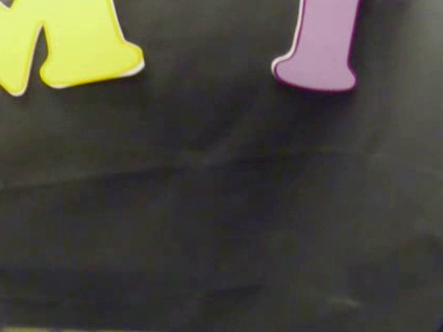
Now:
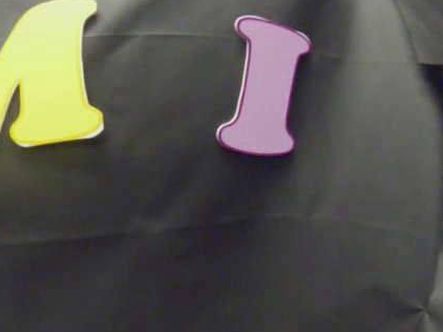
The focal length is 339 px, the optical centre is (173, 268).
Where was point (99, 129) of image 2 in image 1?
[139, 66]
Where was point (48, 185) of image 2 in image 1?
[89, 123]
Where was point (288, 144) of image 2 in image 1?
[349, 81]
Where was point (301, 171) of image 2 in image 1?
[362, 110]
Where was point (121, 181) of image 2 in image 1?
[168, 115]
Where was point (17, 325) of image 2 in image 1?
[67, 259]
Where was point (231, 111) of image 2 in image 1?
[287, 45]
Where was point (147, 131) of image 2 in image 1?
[192, 66]
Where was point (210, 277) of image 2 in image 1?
[262, 212]
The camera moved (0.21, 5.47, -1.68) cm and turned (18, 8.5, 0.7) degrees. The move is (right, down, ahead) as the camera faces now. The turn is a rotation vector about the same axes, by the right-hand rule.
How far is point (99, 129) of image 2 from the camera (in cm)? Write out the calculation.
In image 1: (139, 66)
Lens distortion: too large to triangulate
Estimated depth ~ 47.0 cm
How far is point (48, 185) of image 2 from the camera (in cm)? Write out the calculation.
In image 1: (89, 123)
Lens distortion: too large to triangulate
Estimated depth ~ 51.2 cm
